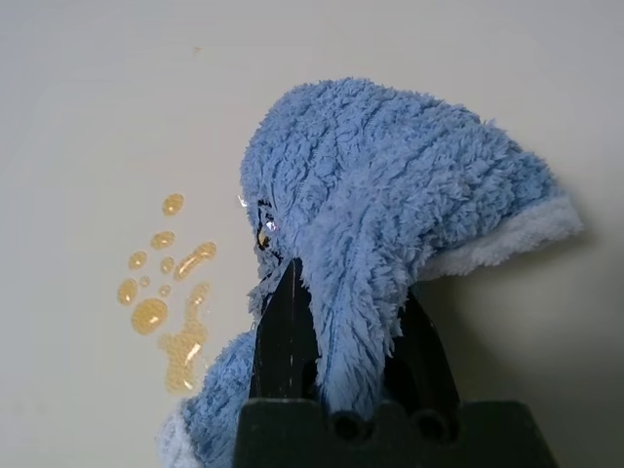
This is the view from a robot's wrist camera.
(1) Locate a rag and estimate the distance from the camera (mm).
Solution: [390, 244], 89 mm
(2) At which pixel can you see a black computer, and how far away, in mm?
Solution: no black computer in this image
